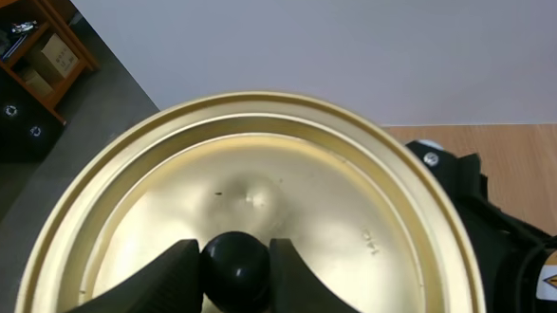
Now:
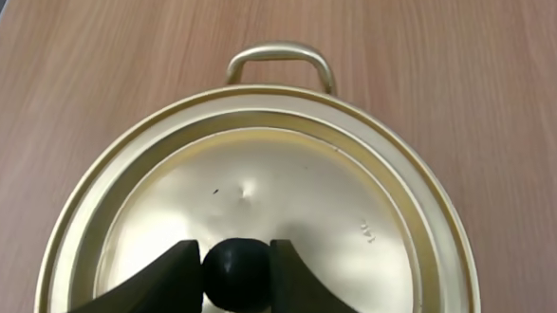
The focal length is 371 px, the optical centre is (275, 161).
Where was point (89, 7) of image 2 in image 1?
hidden
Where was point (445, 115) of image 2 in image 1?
hidden
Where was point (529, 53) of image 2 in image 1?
[554, 220]
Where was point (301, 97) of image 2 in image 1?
moved
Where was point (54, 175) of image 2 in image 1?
hidden
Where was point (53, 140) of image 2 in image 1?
hidden
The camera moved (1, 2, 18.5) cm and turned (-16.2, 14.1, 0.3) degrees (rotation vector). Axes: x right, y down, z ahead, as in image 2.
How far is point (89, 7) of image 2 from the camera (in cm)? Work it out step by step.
Match in image 1: hidden, so can't triangulate
Depth by eye ≈ 30.8 cm
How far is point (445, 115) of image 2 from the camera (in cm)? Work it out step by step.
Match in image 1: hidden, so can't triangulate
Depth by eye ≈ 24.8 cm
